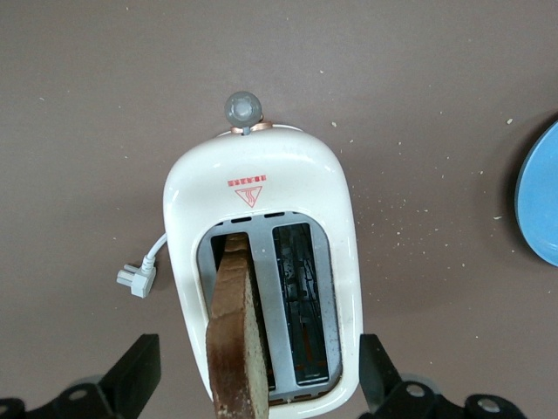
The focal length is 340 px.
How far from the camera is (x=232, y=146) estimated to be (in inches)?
8.40

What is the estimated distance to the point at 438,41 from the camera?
0.348 meters

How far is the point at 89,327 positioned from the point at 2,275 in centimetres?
11.4

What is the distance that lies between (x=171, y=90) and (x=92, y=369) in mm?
359

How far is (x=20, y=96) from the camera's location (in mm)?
343

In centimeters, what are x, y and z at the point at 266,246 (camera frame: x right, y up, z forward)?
(-1.0, -2.2, 22.8)

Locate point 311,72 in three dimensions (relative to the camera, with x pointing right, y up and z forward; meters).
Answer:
(0.031, 0.146, 0.351)

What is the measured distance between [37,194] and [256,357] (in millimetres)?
316

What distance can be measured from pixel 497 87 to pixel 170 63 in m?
0.348

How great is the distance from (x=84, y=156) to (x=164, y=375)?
0.940 feet

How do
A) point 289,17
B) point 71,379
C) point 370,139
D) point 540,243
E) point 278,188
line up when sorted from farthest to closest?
point 71,379, point 540,243, point 370,139, point 289,17, point 278,188

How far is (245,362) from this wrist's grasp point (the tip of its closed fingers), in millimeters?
17

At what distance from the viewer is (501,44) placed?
1.153 feet

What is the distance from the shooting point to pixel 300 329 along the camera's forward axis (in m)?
0.262

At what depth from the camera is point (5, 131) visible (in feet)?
1.152

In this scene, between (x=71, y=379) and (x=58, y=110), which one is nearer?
(x=58, y=110)

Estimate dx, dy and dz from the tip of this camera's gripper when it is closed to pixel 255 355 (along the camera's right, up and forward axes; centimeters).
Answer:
(-0.7, -2.7, 4.8)

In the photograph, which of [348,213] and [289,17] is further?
[289,17]

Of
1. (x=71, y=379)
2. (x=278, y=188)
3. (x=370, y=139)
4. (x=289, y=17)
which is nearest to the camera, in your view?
(x=278, y=188)

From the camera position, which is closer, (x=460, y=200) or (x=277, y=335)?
(x=277, y=335)

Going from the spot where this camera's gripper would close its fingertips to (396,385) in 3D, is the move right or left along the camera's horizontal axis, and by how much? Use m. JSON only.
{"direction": "right", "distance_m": 0.049}

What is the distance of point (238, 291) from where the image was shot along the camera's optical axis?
20.0cm

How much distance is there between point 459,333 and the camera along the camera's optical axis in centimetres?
43.8

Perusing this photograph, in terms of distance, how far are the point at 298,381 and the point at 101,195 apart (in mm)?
284

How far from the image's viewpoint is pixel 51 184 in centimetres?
36.7

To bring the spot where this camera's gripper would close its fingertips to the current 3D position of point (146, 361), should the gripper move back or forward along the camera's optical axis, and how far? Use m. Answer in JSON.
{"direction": "back", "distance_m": 0.028}

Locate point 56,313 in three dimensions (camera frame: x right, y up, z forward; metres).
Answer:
(-0.273, -0.122, 0.406)
